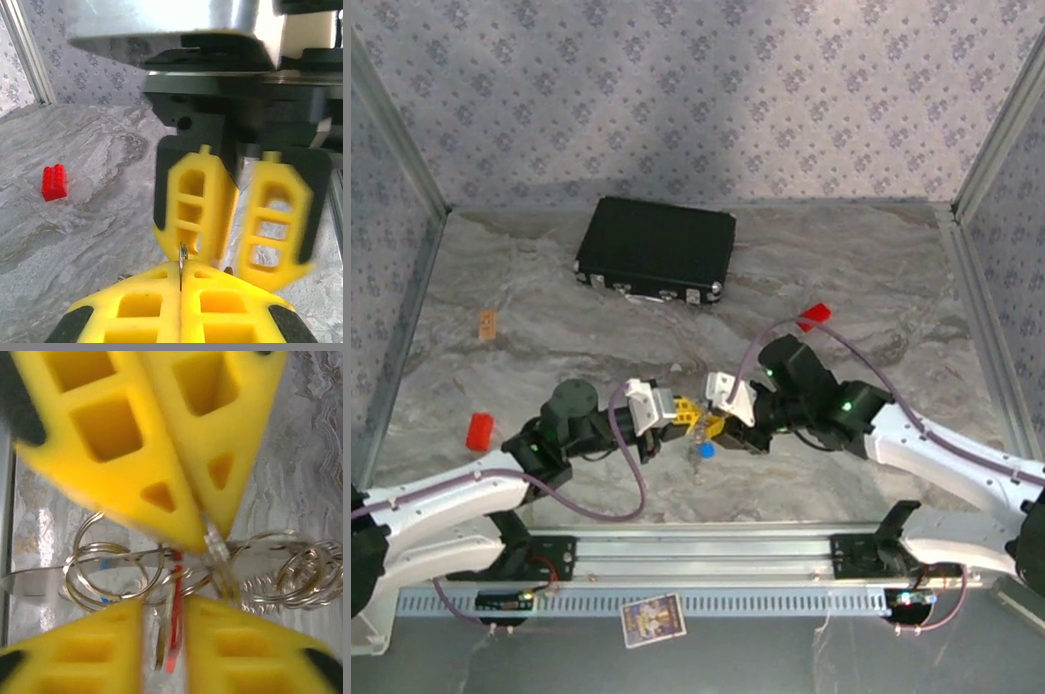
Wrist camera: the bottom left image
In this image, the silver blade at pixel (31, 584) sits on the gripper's left.
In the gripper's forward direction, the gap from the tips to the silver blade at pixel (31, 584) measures 116 millimeters.
